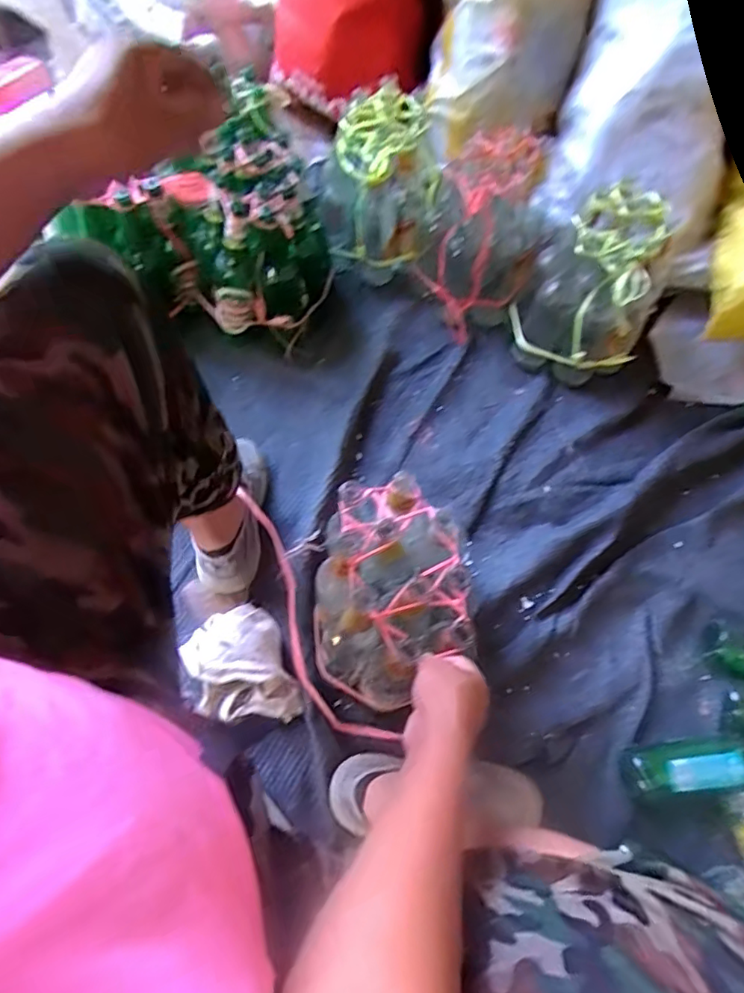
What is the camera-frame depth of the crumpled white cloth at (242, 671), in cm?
78.6
